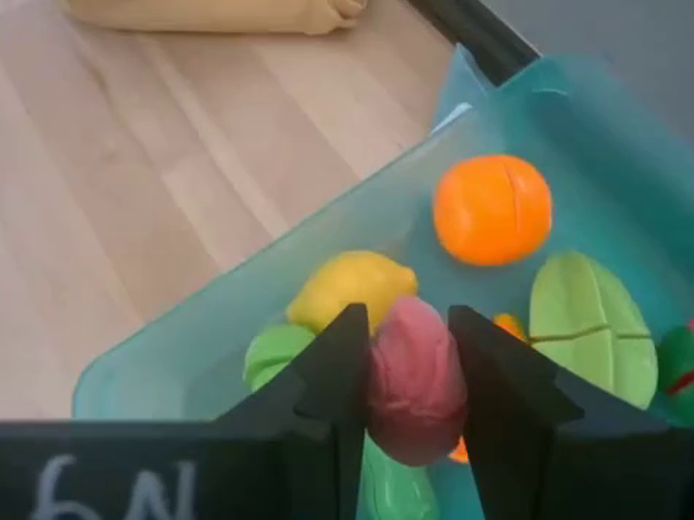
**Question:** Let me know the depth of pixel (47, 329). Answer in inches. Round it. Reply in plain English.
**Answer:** From the look of it, pixel (47, 329) is 10 inches from the camera.

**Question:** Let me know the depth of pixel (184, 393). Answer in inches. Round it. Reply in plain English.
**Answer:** From the look of it, pixel (184, 393) is 10 inches from the camera.

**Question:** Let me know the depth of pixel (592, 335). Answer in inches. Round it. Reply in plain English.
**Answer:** From the look of it, pixel (592, 335) is 8 inches from the camera.

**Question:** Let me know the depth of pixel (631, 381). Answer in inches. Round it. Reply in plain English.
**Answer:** From the look of it, pixel (631, 381) is 7 inches from the camera.

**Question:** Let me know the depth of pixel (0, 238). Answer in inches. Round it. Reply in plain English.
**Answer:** From the look of it, pixel (0, 238) is 11 inches from the camera.

